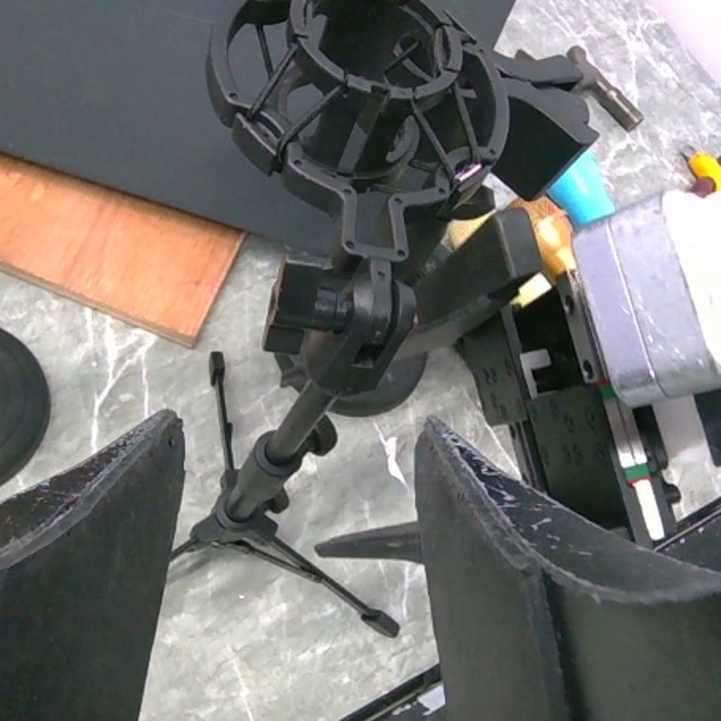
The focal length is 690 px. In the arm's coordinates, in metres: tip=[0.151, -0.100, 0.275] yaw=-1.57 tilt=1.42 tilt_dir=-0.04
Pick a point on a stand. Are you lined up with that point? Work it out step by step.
Stand: pixel (355, 286)
Spot straight below the gripper: (172, 612)
Gap right in the image ≈ 0.010 m
Gap up in the image ≈ 0.034 m
Image right, in the arm's axes = (cos(yaw), sin(yaw)) = (cos(-1.57), sin(-1.57)) = (0.001, -1.000)
Image up, in the arm's axes = (-sin(yaw), cos(yaw)) = (1.000, 0.001)
Move = gap right · image right + gap up · image up = 0.010 · (0.001, -1.000) + 0.034 · (1.000, 0.001) = (0.034, -0.010) m
Target = tip + move = (0.151, -0.100) + (0.034, -0.010) = (0.185, -0.110) m
Length of the move = √(0.034² + (-0.010)²) = 0.035 m
Lined up (within 0.02 m)? 0.035 ≥ 0.02, so no
